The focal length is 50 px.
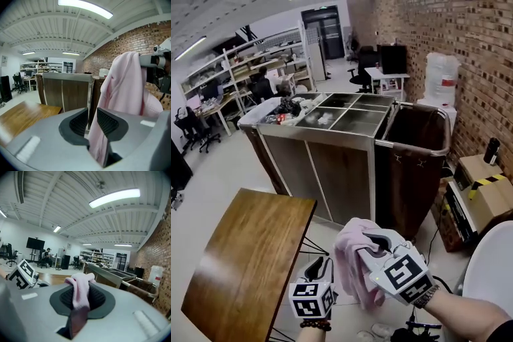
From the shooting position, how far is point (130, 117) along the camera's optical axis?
0.149 ft

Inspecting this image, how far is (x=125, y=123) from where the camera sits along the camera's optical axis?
40mm

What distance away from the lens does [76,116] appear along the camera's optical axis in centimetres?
6.9

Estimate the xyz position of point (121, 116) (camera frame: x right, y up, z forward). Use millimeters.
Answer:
(49, -45, 55)

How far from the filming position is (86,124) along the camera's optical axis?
9.7 centimetres

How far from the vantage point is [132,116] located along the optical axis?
48 mm

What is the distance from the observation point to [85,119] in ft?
0.31

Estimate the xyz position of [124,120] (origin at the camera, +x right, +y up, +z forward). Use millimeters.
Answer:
(47, -45, 45)

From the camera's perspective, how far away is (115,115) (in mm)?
58

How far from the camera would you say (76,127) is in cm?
6.7

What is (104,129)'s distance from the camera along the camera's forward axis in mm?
77
